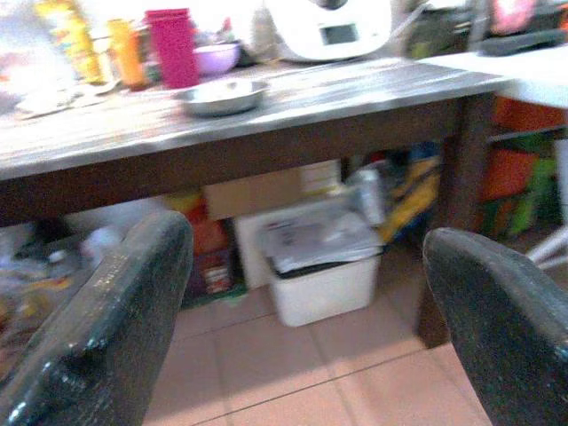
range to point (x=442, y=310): 0.09m
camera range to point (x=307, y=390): 0.91m
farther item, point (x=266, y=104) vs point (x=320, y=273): point (x=320, y=273)
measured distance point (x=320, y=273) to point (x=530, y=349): 0.93m
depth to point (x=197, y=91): 0.62m
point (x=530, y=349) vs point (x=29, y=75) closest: point (x=530, y=349)
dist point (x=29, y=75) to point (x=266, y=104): 0.72m
